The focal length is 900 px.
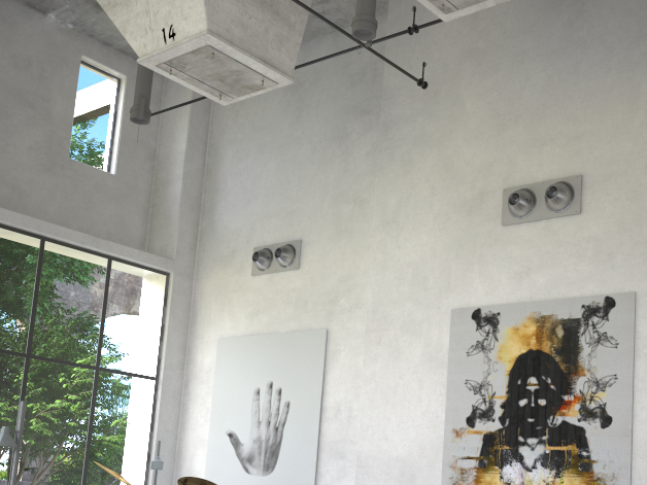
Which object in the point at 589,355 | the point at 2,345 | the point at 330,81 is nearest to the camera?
the point at 589,355

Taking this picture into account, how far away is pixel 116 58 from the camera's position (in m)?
15.8

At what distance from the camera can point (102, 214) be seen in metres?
15.1

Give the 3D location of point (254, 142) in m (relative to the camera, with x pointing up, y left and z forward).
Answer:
(1.59, 1.10, 15.11)

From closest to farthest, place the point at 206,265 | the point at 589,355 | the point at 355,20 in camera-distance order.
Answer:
the point at 355,20, the point at 589,355, the point at 206,265

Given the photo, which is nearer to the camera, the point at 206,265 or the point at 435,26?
the point at 435,26

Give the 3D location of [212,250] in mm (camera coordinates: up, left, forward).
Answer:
(-155, 1818, 15157)

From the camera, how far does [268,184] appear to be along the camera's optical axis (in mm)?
14620

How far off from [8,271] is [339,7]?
23.1 metres

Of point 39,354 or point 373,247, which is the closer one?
point 373,247

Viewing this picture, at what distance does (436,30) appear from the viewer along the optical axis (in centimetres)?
1240

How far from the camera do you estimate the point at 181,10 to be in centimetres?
936

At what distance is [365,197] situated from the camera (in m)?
13.1

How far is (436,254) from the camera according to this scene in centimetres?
1139

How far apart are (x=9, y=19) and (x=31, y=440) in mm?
18941

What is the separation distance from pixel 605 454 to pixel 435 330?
2.75m

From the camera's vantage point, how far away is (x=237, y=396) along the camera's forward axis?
13.8 metres

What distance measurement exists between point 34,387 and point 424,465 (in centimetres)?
2290

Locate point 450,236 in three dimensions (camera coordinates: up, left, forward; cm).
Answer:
(7, -159, 1132)

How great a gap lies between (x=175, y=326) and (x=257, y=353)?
1800 mm

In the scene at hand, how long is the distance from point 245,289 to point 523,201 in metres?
5.37

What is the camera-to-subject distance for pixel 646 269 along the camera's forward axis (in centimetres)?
944
